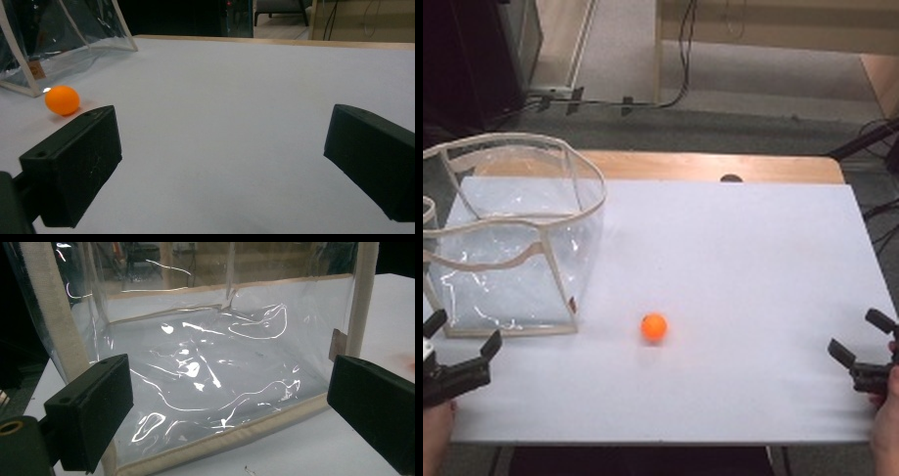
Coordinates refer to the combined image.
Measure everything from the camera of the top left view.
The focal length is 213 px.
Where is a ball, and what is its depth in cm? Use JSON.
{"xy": [61, 100], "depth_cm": 27.9}
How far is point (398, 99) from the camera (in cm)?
22.9
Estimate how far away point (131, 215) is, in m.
0.154
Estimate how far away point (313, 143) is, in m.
0.190
